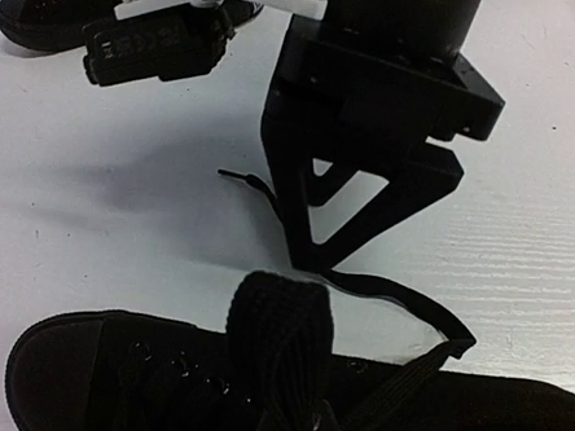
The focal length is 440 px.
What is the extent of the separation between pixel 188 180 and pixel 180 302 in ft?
0.23

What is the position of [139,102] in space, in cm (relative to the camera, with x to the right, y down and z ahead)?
(-10.1, -7.5, 28.0)

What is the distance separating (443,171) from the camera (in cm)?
13.9

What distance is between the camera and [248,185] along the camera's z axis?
0.783 feet

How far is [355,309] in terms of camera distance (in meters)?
0.20

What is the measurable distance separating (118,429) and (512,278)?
0.19 metres

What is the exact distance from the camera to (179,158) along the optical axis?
25.3 cm

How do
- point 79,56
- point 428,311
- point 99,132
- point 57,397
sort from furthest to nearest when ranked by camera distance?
point 79,56
point 99,132
point 428,311
point 57,397

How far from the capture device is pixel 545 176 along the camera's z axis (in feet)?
0.73

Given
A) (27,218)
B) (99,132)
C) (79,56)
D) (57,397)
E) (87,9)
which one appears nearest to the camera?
(57,397)

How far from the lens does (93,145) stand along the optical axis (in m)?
0.27

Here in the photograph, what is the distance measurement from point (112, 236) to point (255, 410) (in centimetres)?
13.9

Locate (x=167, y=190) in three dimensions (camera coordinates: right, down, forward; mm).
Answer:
(-68, -13, 242)

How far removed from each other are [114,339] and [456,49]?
0.532 feet

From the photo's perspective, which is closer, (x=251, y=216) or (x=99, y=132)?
(x=251, y=216)

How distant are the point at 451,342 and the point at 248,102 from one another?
184 mm

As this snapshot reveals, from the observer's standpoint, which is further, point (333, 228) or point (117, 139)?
point (117, 139)

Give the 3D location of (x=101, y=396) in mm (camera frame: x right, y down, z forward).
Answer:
(-70, 69, 147)

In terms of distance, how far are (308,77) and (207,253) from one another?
127mm

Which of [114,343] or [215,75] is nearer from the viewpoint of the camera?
[114,343]

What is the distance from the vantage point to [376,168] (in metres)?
0.14

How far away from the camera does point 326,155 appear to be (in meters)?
0.14

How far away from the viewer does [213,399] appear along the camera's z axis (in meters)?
0.14
